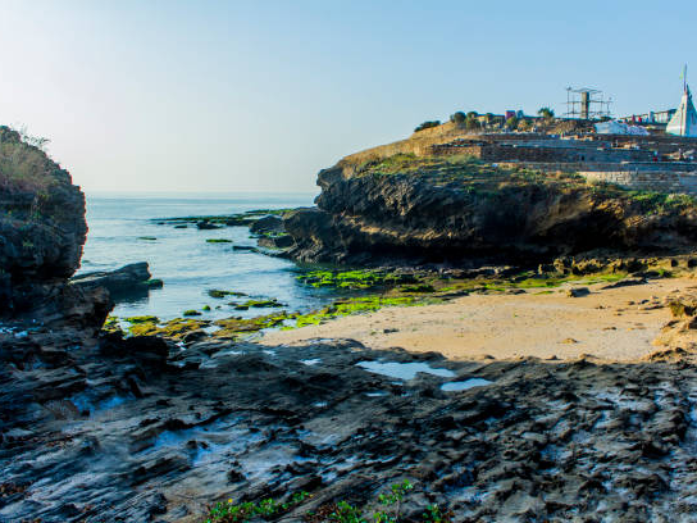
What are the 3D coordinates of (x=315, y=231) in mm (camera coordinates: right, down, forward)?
(-2254, -2087, 37331)

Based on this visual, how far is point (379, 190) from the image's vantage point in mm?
32864

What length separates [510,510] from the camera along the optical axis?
16.2 feet

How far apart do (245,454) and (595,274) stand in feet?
64.0

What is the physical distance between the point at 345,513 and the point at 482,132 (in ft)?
134

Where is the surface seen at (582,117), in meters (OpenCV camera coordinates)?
(22.93, -14.13, 52.05)

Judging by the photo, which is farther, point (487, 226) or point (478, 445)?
point (487, 226)

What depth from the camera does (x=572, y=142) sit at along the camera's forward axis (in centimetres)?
3648

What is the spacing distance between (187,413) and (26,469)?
213 centimetres

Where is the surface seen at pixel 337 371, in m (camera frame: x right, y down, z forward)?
(-0.20, 2.05, 10.09)

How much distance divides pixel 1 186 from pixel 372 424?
436 inches

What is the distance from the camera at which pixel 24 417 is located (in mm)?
7033

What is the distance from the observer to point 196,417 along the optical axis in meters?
7.42

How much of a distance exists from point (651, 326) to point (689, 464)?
25.8 feet

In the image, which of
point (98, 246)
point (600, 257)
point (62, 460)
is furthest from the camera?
point (98, 246)

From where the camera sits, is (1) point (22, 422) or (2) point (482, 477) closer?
(2) point (482, 477)

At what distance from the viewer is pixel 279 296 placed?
78.3 feet

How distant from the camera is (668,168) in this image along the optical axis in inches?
1155

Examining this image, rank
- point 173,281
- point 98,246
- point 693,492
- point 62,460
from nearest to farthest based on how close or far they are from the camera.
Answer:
point 693,492 < point 62,460 < point 173,281 < point 98,246

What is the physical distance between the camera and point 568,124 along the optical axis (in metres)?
44.7

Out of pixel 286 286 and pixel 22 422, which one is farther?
pixel 286 286

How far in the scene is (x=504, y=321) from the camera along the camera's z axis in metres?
15.0

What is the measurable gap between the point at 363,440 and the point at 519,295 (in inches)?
539
